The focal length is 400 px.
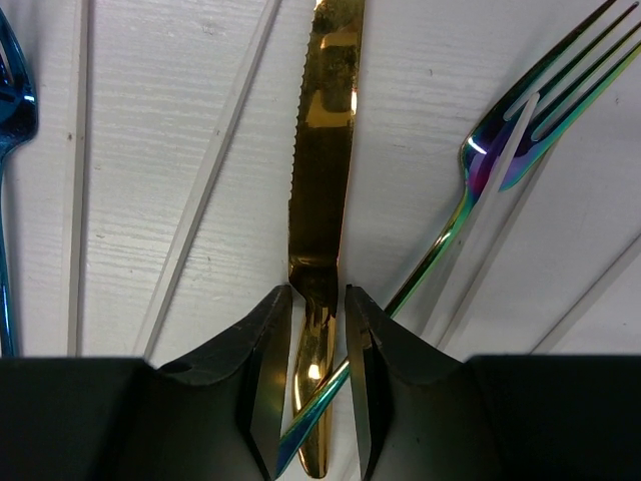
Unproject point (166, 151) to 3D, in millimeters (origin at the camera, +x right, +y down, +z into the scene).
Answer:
(-50, -29, 130)

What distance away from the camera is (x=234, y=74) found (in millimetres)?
121

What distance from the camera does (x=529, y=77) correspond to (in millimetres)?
118

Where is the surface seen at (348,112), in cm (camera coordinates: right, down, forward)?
(1.0, -3.9, 12.2)

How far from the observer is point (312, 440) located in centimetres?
16.8

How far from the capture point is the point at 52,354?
16.4cm

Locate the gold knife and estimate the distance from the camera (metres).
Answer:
(326, 150), 0.126 metres

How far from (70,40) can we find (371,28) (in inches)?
3.56

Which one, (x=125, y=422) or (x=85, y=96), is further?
(x=85, y=96)

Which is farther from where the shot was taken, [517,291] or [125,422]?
[517,291]

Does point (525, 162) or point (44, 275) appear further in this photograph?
point (44, 275)

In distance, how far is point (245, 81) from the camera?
0.396 feet

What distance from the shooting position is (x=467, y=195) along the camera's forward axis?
133 millimetres

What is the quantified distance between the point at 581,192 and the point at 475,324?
0.06m

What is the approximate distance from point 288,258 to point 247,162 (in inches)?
1.42

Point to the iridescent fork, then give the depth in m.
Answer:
(484, 152), 0.125 m

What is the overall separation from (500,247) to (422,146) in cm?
4.7

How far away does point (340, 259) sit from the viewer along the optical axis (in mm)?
143

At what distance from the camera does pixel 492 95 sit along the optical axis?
12.1cm
